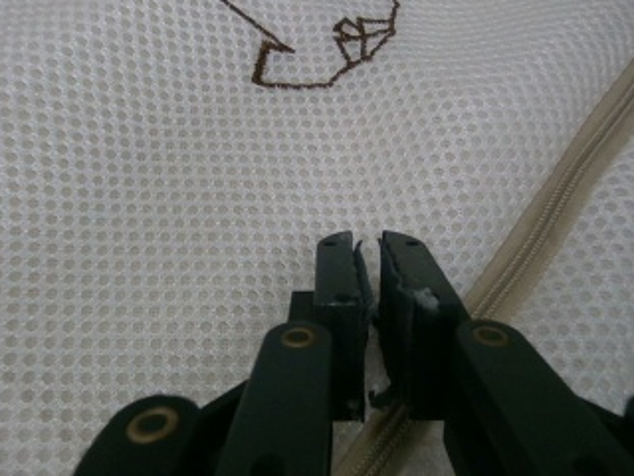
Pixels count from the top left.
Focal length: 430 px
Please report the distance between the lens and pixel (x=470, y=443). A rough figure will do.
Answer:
Seen from the camera, pixel (x=470, y=443) lies at a depth of 7 cm.
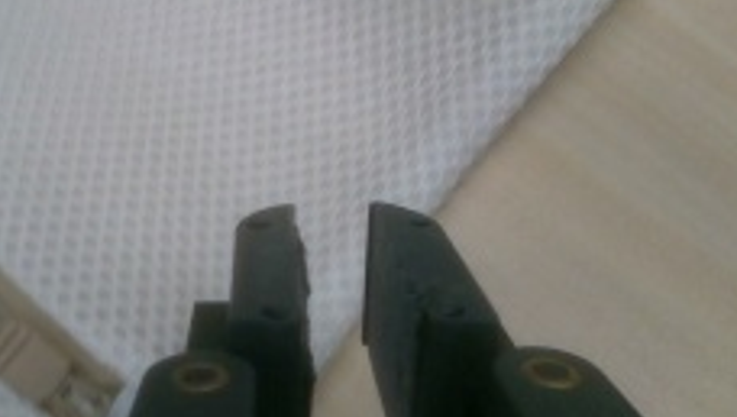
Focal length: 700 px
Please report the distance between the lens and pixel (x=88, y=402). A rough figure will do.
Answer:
Seen from the camera, pixel (x=88, y=402) lies at a depth of 12 cm.
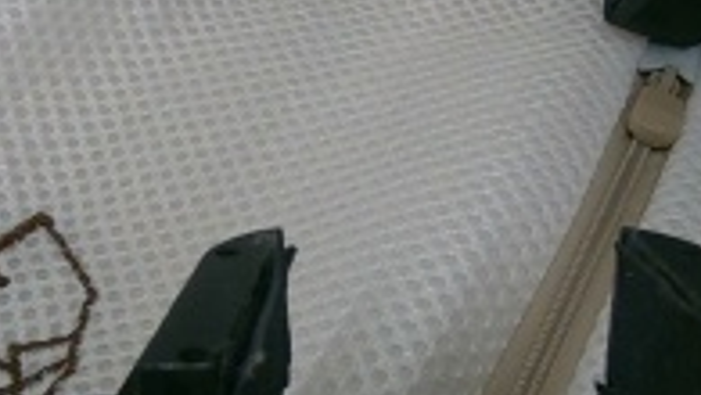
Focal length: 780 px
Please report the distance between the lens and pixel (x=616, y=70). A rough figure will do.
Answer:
Seen from the camera, pixel (x=616, y=70) lies at a depth of 17 cm.
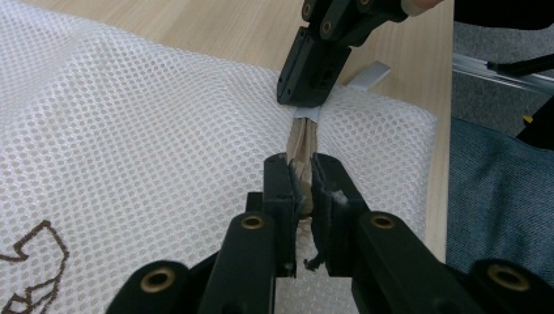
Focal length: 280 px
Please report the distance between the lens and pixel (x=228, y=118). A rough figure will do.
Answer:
Seen from the camera, pixel (x=228, y=118) lies at a depth of 16 cm.
